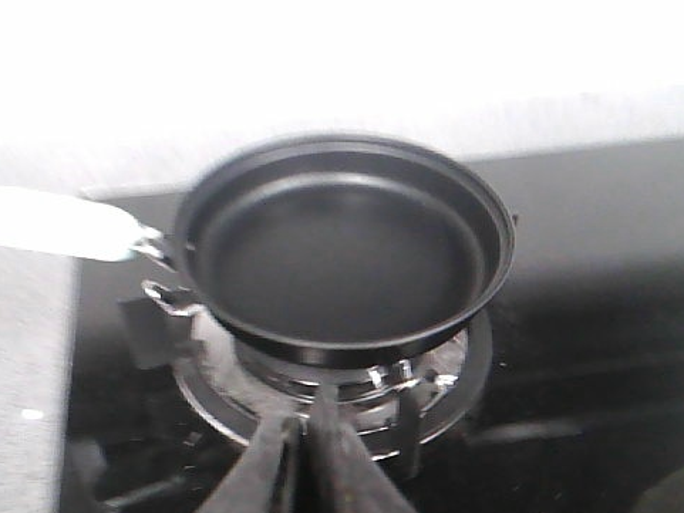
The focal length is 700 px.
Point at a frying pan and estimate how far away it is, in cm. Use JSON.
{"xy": [342, 252], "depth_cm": 36.9}
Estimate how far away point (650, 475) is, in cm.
33.6
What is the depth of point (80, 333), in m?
0.408
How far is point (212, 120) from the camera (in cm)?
59.2
